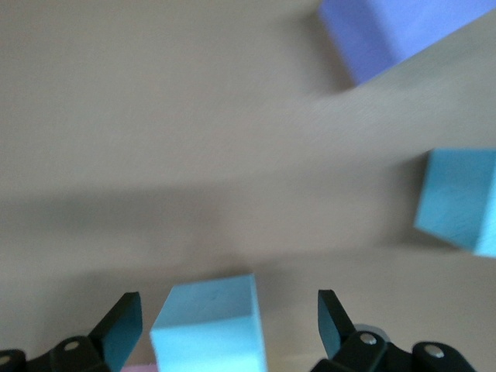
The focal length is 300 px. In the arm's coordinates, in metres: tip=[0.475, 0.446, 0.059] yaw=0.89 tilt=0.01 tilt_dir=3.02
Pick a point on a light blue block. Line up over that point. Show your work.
Light blue block: pixel (209, 325)
Where the gripper would land: (235, 258)
Gap right in the image ≈ -0.011 m
Gap up in the image ≈ -0.012 m
Image right, in the arm's axes = (cos(yaw), sin(yaw)) = (cos(0.89), sin(0.89)) = (0.629, 0.777)
Image up, in the arm's axes = (-sin(yaw), cos(yaw)) = (-0.777, 0.629)
Move = gap right × image right + gap up × image up = -0.011 × (0.629, 0.777) + (-0.012) × (-0.777, 0.629) = (0.002, -0.016) m
Goal = tip + move = (0.475, 0.446) + (0.002, -0.016) = (0.477, 0.430) m
Distance to move = √(0.002² + (-0.016)²) = 0.016 m
Lined up to begin with (within 0.02 m)? 0.016 < 0.02, so yes
